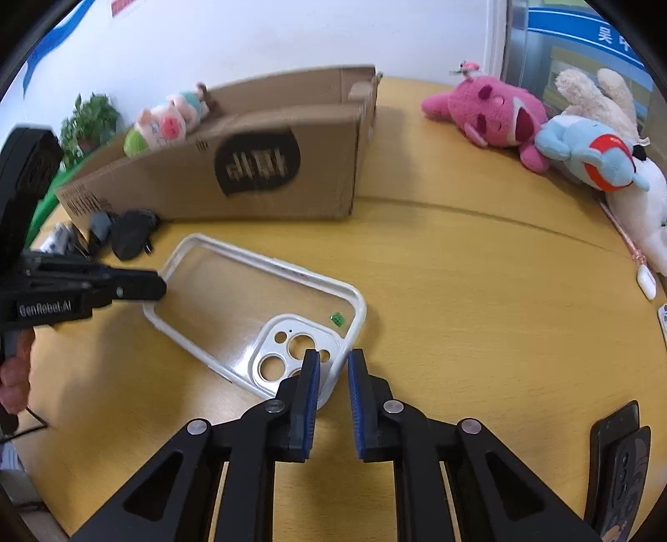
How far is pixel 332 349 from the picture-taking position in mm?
133

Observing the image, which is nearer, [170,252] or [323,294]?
[323,294]

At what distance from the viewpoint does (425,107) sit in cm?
33.6

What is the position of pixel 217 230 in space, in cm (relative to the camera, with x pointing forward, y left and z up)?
(20.5, 10.2, 5.1)

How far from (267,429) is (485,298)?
0.510ft

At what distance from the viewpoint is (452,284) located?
161mm

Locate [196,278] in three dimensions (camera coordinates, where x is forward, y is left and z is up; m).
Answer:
(0.175, 0.104, 0.008)

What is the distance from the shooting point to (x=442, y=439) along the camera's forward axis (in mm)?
64

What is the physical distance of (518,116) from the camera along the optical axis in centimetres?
21.7

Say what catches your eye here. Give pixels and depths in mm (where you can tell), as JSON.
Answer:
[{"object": "pig plush", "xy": [167, 121], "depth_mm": 279}, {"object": "pink cord", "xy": [646, 284]}, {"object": "dark phone", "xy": [617, 459]}, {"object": "cardboard box", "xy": [259, 167], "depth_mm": 157}]

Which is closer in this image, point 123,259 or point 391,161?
point 123,259

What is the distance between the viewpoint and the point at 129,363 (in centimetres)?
13.7

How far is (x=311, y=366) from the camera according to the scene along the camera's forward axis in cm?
10.2

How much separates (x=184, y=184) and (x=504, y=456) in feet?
0.821

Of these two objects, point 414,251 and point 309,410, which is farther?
point 414,251

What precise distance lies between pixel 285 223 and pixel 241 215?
40 mm

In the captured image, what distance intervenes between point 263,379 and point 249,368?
0.035 feet

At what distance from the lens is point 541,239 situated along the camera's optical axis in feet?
0.601
